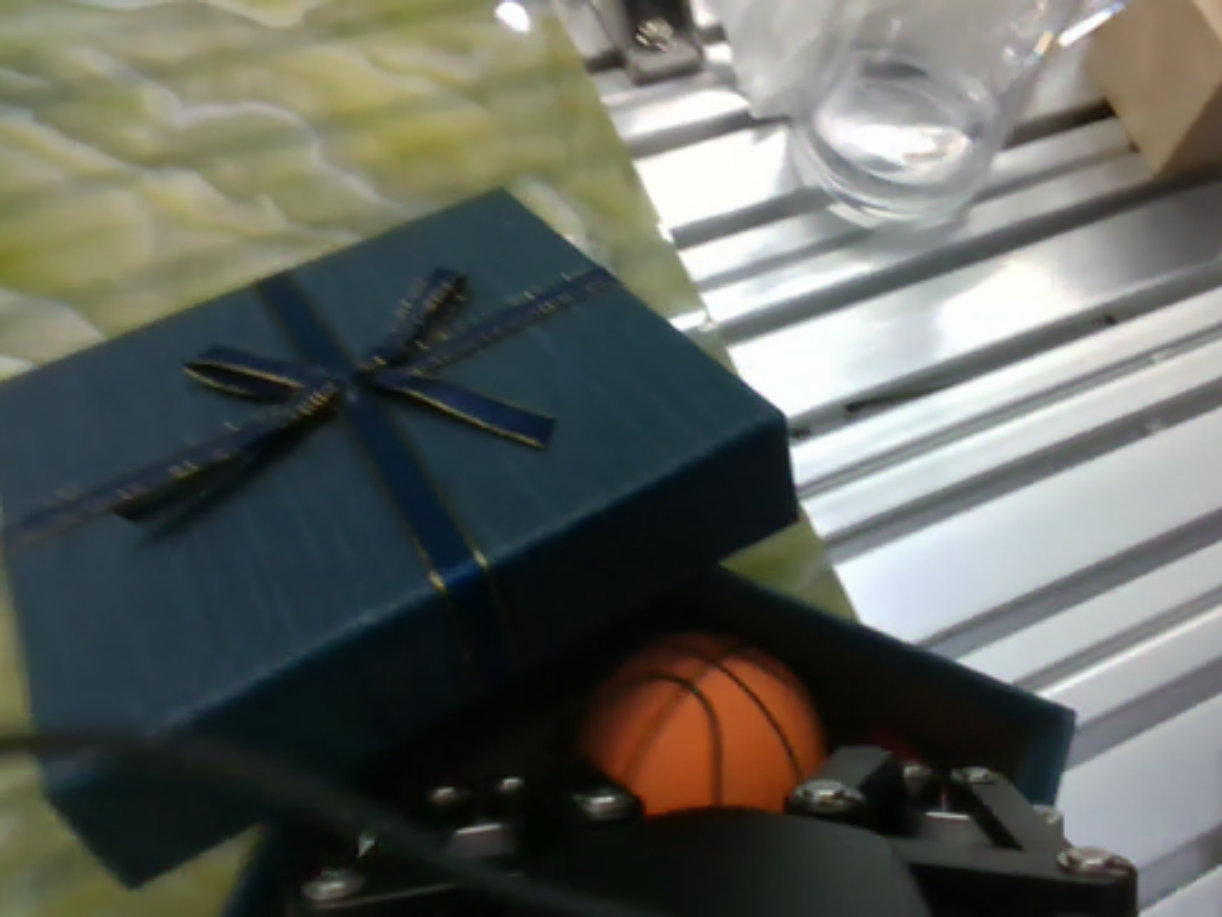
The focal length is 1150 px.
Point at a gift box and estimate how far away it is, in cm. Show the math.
Pixel: (362, 482)
Edges: (20, 640), (718, 365)
Span in the image = √((718 − 20)² + (640 − 365)²) = 750 px
Physical span ≈ 15.1 cm
Depth = focal length × physical span / span in the image = 1150 × 15.1 / 750 = 23.2 cm
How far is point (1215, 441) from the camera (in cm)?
37.6
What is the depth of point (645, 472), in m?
0.238
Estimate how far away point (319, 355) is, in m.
0.282
